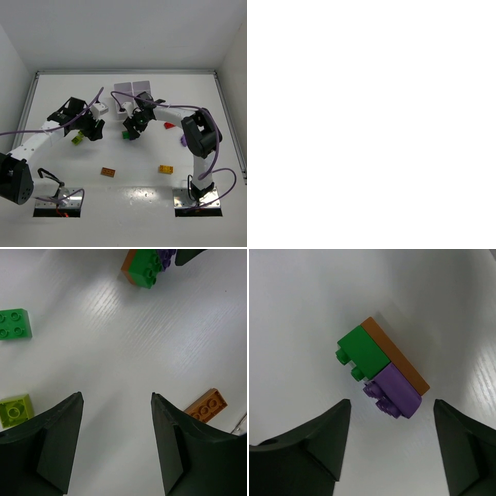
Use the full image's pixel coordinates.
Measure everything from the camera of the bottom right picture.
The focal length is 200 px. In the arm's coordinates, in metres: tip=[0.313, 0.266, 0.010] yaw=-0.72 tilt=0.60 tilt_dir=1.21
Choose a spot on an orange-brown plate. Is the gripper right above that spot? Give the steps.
Orange-brown plate: pixel (400, 363)
Where the gripper would land: (399, 391)
Gap right in the picture ≈ 0.007 m
Gap up in the picture ≈ 0.033 m
Picture right, in the arm's axes = (cos(yaw), sin(yaw)) = (cos(-0.72), sin(-0.72)) = (0.752, -0.659)
Picture up, in the arm's axes = (-sin(yaw), cos(yaw)) = (0.659, 0.752)
Move = gap right * picture right + gap up * picture up = 0.007 * (0.752, -0.659) + 0.033 * (0.659, 0.752) = (0.027, 0.020) m
Target = tip + move = (0.313, 0.266) + (0.027, 0.020) = (0.340, 0.286) m
Length of the move = sqrt(0.027^2 + 0.020^2) = 0.034 m
Lined up (within 0.02 m)? 0.034 >= 0.02, so no
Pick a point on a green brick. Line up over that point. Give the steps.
Green brick: pixel (363, 350)
Where the gripper would land: (399, 391)
Gap right in the picture ≈ -0.016 m
Gap up in the picture ≈ 0.041 m
Picture right, in the arm's axes = (cos(yaw), sin(yaw)) = (cos(-0.72), sin(-0.72)) = (0.752, -0.659)
Picture up, in the arm's axes = (-sin(yaw), cos(yaw)) = (0.659, 0.752)
Move = gap right * picture right + gap up * picture up = -0.016 * (0.752, -0.659) + 0.041 * (0.659, 0.752) = (0.015, 0.041) m
Target = tip + move = (0.313, 0.266) + (0.015, 0.041) = (0.328, 0.307) m
Length of the move = sqrt(0.015^2 + 0.041^2) = 0.044 m
Already lined up (within 0.02 m)? 0.044 >= 0.02, so no
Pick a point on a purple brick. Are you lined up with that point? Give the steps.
Purple brick: pixel (393, 390)
Where the gripper would land: (399, 391)
Gap right in the picture ≈ 0.007 m (measured in the arm's xy plane; from this camera angle, the point appears left of the landing spot)
Gap up in the picture ≈ 0.021 m
Picture right, in the arm's axes = (cos(yaw), sin(yaw)) = (cos(-0.72), sin(-0.72)) = (0.752, -0.659)
Picture up, in the arm's axes = (-sin(yaw), cos(yaw)) = (0.659, 0.752)
Move = gap right * picture right + gap up * picture up = 0.007 * (0.752, -0.659) + 0.021 * (0.659, 0.752) = (0.019, 0.011) m
Target = tip + move = (0.313, 0.266) + (0.019, 0.011) = (0.332, 0.277) m
Length of the move = sqrt(0.019^2 + 0.011^2) = 0.022 m
Lined up (within 0.02 m)? 0.022 >= 0.02, so no
